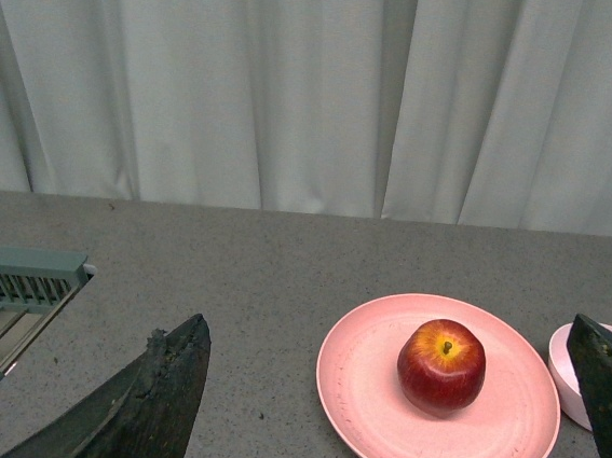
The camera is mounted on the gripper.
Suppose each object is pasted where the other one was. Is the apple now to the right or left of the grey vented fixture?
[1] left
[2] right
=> 1
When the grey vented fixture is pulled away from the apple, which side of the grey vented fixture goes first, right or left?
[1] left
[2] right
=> 1
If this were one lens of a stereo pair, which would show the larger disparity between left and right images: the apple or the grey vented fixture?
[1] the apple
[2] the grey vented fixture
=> 1
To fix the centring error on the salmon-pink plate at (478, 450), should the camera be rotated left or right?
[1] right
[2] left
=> 1
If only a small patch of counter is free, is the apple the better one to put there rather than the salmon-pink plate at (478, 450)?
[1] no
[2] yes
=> 2
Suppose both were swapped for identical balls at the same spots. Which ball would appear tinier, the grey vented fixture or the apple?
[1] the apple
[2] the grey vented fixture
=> 2
